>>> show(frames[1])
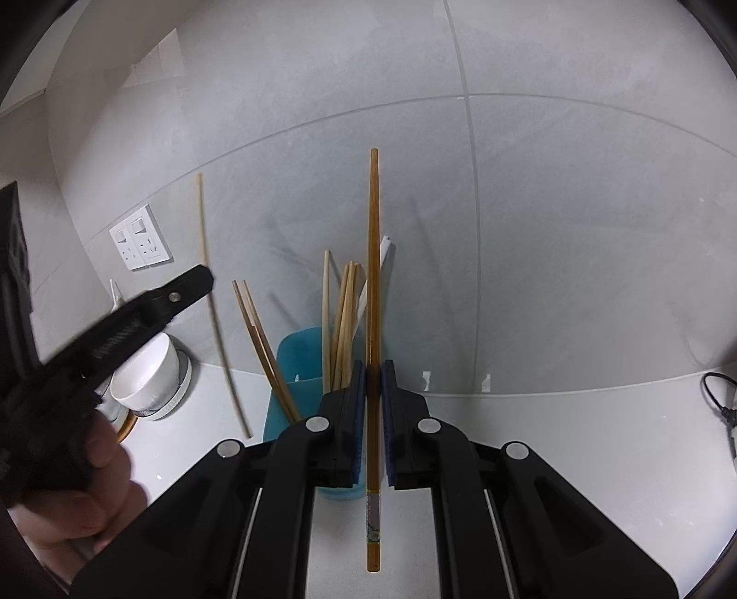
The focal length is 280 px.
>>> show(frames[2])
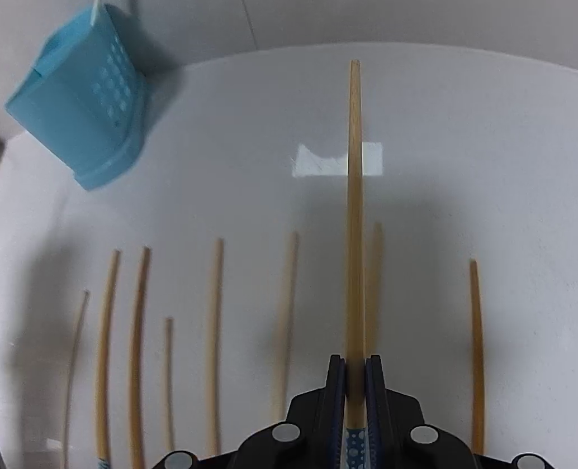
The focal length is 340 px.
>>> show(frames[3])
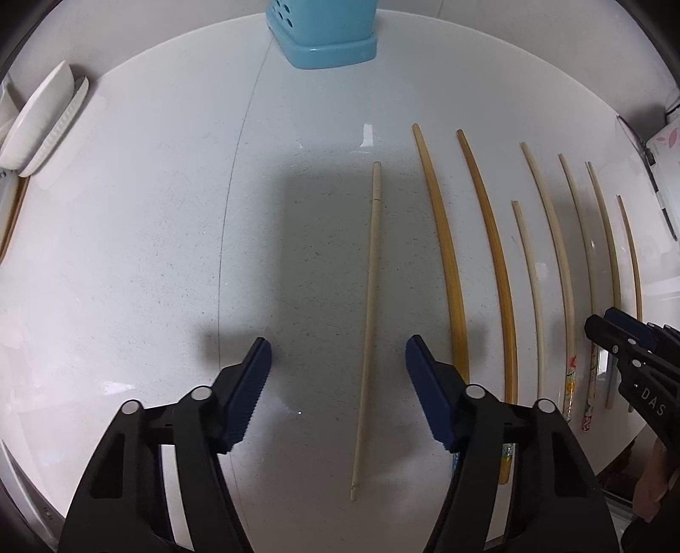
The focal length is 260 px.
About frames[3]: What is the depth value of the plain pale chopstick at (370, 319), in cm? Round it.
13 cm

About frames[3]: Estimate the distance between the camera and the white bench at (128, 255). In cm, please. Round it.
13 cm

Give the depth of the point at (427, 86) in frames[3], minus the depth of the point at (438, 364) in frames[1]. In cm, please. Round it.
-17 cm

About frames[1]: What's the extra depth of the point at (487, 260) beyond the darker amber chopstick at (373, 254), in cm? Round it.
8 cm

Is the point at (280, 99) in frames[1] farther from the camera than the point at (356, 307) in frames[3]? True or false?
true

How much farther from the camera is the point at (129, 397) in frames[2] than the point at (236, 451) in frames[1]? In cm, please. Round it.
15 cm

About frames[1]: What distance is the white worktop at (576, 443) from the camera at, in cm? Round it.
25 cm

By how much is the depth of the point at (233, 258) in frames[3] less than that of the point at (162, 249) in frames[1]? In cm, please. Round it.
18 cm

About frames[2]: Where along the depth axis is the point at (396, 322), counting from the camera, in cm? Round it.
19 cm

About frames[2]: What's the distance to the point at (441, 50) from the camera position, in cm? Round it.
30 cm

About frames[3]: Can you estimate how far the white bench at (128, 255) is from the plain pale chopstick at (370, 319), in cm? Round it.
16 cm

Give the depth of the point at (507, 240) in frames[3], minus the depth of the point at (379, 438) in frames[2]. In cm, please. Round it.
7 cm

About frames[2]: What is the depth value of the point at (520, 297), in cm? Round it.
18 cm

